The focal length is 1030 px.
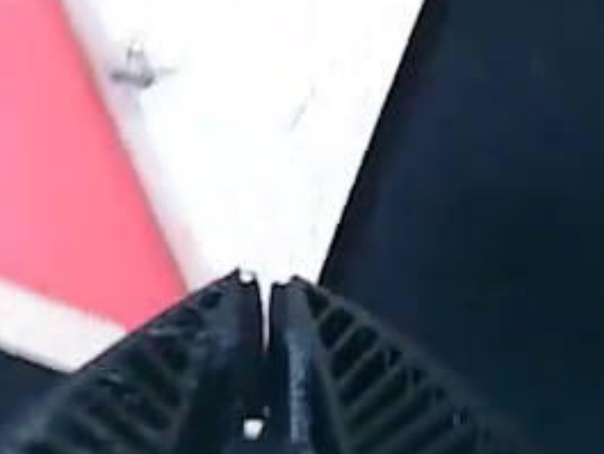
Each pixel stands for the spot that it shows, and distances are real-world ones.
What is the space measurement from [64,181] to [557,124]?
0.083m

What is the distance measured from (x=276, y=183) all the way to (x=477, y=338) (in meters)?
0.043

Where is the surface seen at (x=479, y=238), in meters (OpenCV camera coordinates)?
(0.030, 0.002, 0.174)

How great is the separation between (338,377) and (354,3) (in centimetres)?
7.7

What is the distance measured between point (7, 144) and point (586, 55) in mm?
97

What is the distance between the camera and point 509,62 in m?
0.171

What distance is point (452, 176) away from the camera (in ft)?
0.567

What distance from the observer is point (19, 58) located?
16.9 centimetres

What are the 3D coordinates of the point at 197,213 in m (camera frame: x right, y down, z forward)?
(-0.018, -0.002, 0.175)

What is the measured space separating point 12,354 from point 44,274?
0.015 m

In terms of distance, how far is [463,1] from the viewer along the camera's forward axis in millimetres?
170

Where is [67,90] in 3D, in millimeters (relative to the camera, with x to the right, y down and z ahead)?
(-38, -22, 170)

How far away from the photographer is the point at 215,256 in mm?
175

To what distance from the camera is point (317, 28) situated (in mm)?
171

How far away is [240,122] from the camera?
0.173 m

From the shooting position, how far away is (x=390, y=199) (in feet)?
0.568

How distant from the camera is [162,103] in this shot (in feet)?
0.566
